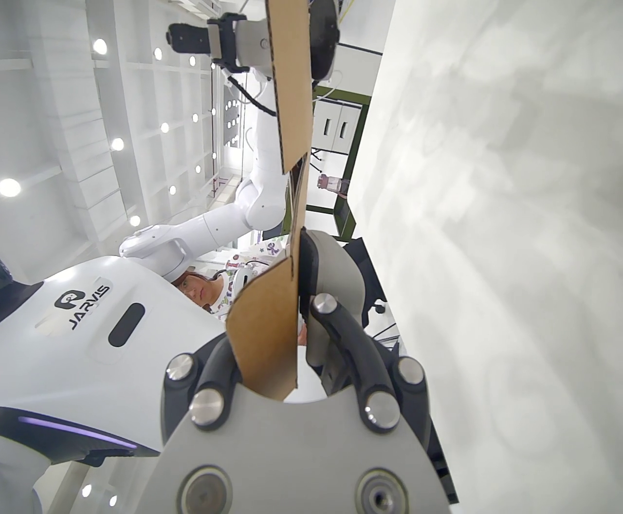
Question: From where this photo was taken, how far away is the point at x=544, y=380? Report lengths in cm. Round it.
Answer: roughly 14 cm

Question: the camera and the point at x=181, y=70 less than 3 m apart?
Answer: no

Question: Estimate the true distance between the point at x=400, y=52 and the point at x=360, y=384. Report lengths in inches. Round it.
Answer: roughly 23 in

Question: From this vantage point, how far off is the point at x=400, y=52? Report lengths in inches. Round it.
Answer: roughly 17 in

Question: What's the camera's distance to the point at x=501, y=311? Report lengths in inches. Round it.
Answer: roughly 7 in

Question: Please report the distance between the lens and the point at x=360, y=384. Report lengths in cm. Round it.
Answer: roughly 6 cm

